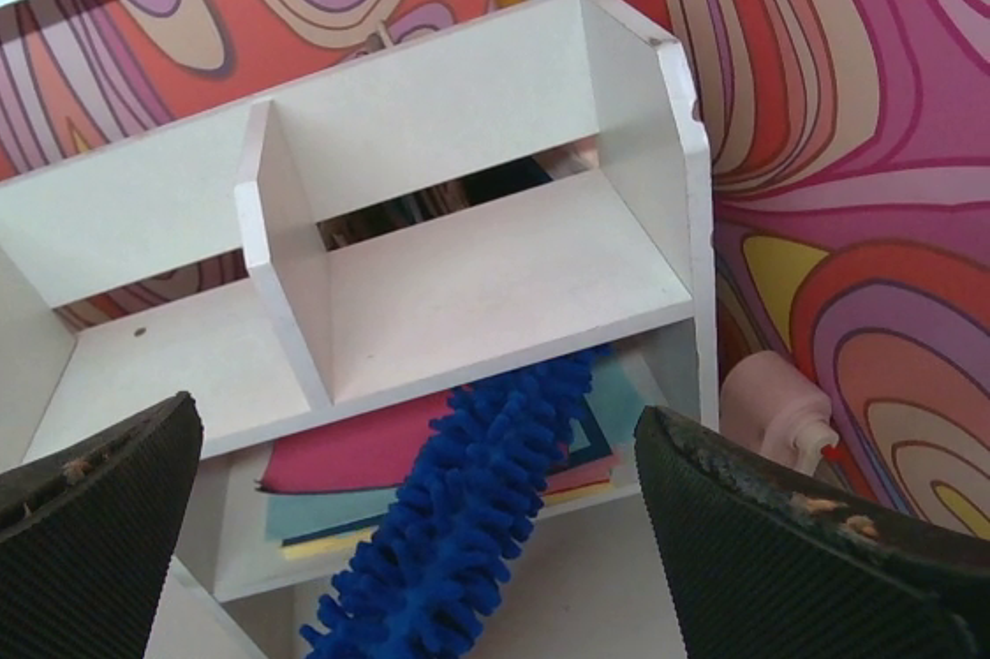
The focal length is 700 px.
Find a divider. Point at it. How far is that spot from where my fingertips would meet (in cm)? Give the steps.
Where the fingertips would meet: at (416, 416), depth: about 14.9 cm
Divider: at (288, 258), depth: about 32.8 cm
Ahead = object depth - fingertip depth = 32.8 - 14.9 = 17.9 cm
Right of the fingertips: about -6.3 cm
Down from the fingertips: about -5.4 cm
Total distance = sqrt(ahead^2 + right^2 + down^2) = sqrt(17.9^2 + (-6.3)^2 + (-5.4)^2) = 19.7 cm
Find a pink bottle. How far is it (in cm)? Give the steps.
Location: (772, 411)
Edges: (728, 377), (821, 448)
Size in the image = sqrt((821 - 728)^2 + (448 - 377)^2) = 117 px
Physical size: about 8.0 cm
Distance = focal length * physical size / size in the image = 700 * 8.0 / 117 = 47.9 cm
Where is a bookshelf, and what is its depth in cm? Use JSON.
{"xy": [596, 256], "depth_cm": 37.6}
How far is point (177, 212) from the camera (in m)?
0.419
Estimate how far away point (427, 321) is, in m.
0.375
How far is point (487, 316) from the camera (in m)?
0.365
